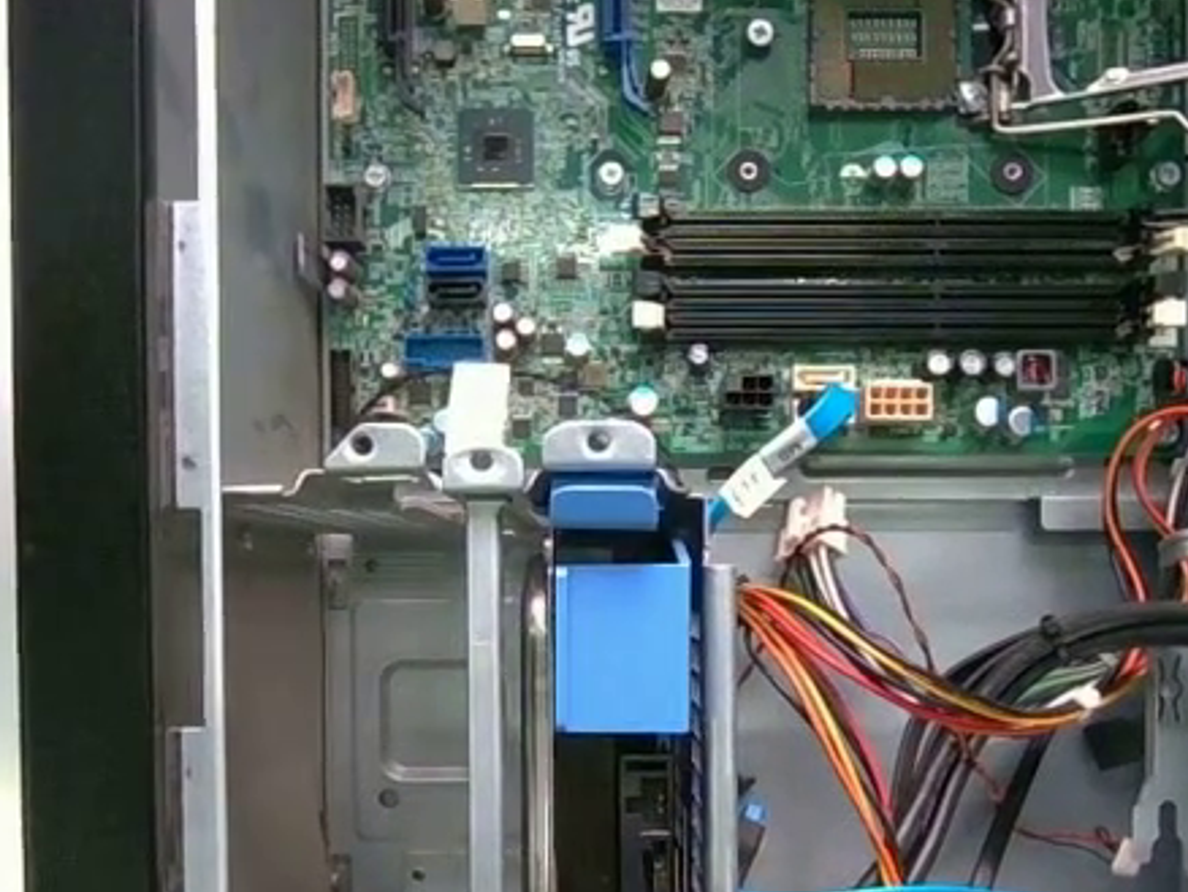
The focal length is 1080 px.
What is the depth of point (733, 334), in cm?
30.1
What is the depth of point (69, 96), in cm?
14.9
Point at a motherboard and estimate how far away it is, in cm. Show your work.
Location: (687, 180)
Endpoints: (326, 199), (1183, 199)
Span in the image = 1183 − 326 = 857 px
Real span ≈ 24.5 cm
Distance from the camera = focal length × real span / span in the image = 1080 × 24.5 / 857 = 30.9 cm
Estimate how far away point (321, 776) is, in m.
0.316
